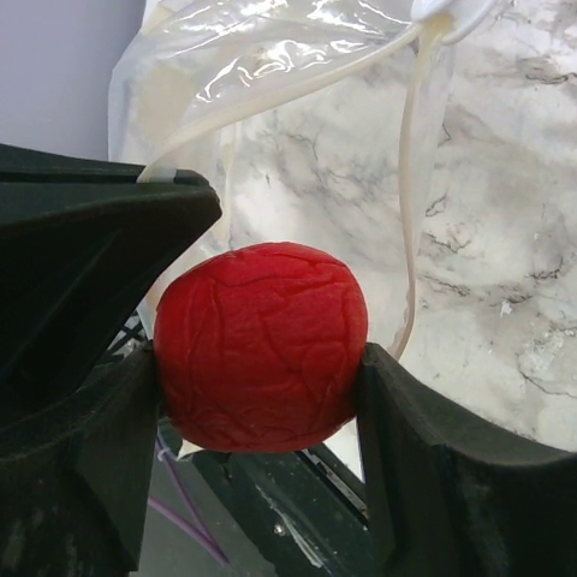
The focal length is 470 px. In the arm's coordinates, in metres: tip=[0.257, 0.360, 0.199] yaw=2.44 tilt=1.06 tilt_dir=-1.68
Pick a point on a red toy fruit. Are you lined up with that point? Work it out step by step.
Red toy fruit: at (261, 329)
Going straight down, the gripper lands at: (496, 308)
Offset right in the image ≈ 0.022 m (measured in the arm's xy plane; from this camera angle, the point appears left of the landing spot)
Offset up in the image ≈ 0.012 m (measured in the arm's xy plane; from this camera angle, the point appears below the landing spot)
Image right, in the arm's axes = (cos(yaw), sin(yaw)) = (cos(2.44), sin(2.44)) = (-0.764, 0.645)
Image up, in the arm's axes = (-sin(yaw), cos(yaw)) = (-0.645, -0.764)
Move = offset right * image right + offset up * image up = 0.022 * (-0.764, 0.645) + 0.012 * (-0.645, -0.764) = (-0.025, 0.005) m
New position = tip + move = (0.257, 0.360) + (-0.025, 0.005) = (0.232, 0.365) m
Distance to move = sqrt((-0.025)^2 + 0.005^2) = 0.025 m
Lined up (within 0.02 m)? 0.025 >= 0.02, so no
